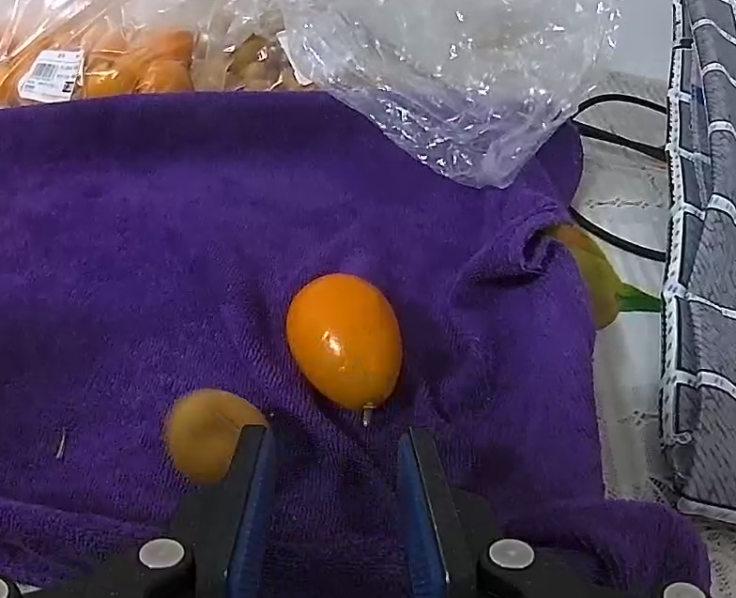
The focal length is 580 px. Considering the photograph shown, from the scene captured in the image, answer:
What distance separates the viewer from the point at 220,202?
0.788 ft

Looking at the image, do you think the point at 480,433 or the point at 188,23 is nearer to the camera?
the point at 480,433

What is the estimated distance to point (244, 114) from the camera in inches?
9.88

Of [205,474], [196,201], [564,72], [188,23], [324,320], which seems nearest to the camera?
[205,474]

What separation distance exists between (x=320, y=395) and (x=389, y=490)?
0.04 meters

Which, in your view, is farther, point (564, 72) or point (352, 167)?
point (352, 167)

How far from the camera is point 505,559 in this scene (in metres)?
0.07

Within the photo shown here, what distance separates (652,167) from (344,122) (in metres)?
0.17

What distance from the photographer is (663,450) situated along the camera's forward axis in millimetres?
152

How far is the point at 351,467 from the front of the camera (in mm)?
149

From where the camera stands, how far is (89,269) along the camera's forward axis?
20.9 cm

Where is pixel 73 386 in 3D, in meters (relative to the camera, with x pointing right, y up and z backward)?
(-0.095, -0.029, -0.169)

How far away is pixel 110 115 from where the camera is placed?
25.2 centimetres

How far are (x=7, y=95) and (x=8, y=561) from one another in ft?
1.11

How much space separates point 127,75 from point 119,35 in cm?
3.8

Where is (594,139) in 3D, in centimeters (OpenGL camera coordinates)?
(12.5, 8.7, -29.3)

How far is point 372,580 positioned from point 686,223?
18.1 centimetres

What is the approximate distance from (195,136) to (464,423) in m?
0.18

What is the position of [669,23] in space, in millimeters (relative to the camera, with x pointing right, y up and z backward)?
(239, 214, -370)

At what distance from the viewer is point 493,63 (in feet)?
0.75

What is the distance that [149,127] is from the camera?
25.4cm

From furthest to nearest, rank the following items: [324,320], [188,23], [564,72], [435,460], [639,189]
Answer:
[188,23]
[639,189]
[564,72]
[324,320]
[435,460]

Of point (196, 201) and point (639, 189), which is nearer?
point (196, 201)
